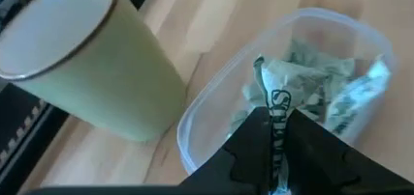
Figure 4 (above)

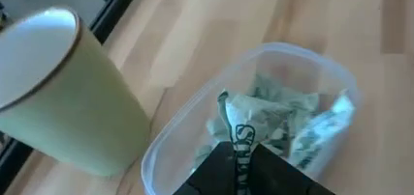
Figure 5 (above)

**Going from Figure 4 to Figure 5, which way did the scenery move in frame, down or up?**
Down.

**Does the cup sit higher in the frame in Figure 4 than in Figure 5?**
Yes.

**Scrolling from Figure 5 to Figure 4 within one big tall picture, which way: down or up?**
Down.

